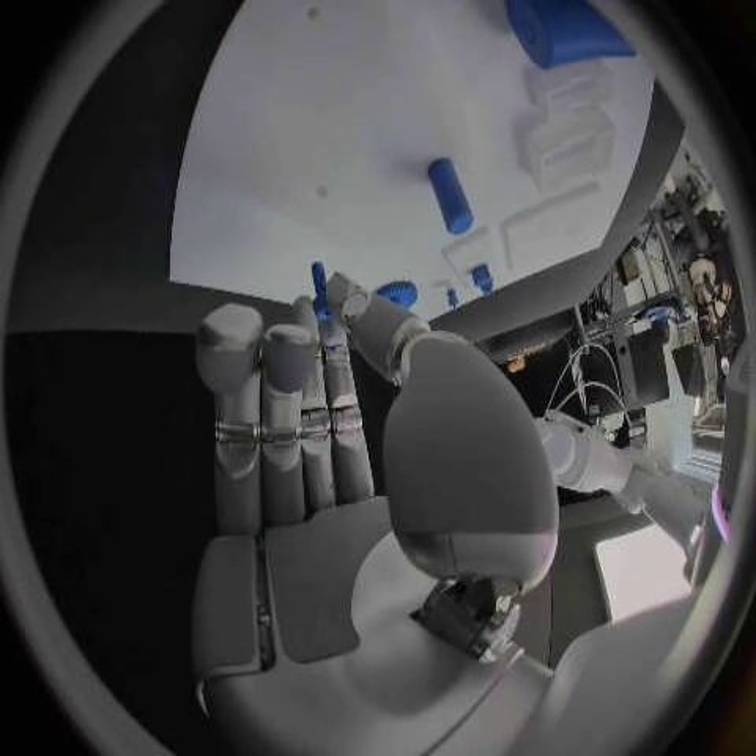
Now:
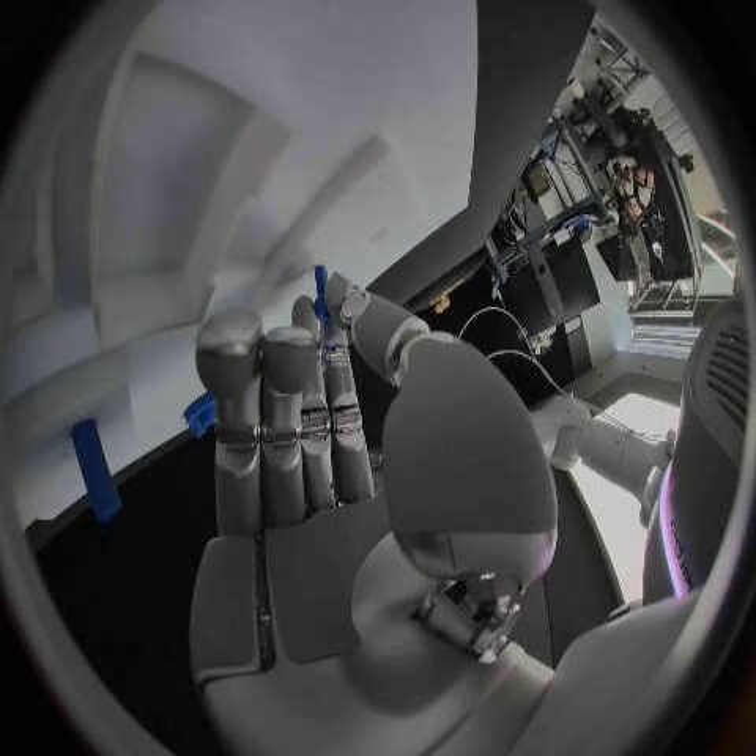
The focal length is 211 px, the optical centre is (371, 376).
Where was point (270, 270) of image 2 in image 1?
[536, 210]
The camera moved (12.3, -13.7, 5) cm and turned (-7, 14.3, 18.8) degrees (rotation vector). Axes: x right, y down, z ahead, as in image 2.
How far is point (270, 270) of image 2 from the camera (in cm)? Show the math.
Match in image 1: (536, 210)
Lens distortion: too large to triangulate
Depth by eye ≈ 10.0 cm
